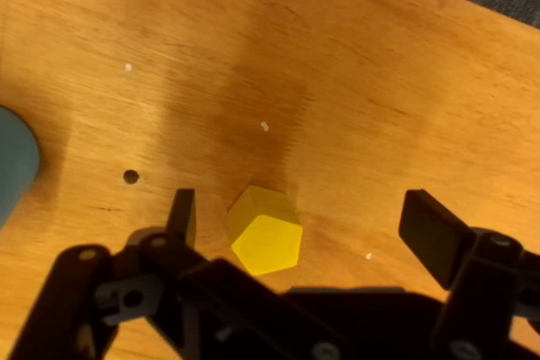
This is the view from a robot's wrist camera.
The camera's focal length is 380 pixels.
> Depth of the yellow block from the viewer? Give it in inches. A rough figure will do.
8 in
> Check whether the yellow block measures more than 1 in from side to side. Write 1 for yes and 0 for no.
1
